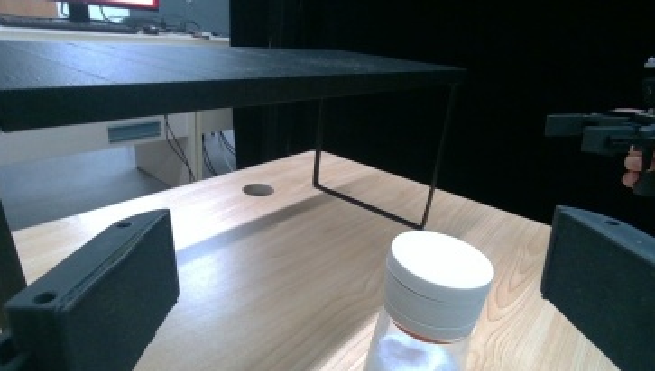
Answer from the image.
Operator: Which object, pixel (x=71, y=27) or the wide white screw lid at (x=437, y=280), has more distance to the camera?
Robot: pixel (x=71, y=27)
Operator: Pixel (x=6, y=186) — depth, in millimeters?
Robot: approximately 1833 mm
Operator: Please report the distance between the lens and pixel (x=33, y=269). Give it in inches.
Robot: approximately 16.5 in
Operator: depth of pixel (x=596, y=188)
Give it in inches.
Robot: approximately 43.1 in
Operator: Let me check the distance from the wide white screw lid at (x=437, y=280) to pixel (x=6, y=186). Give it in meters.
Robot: approximately 2.277 m
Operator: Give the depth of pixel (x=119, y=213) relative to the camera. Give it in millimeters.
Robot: approximately 570 mm
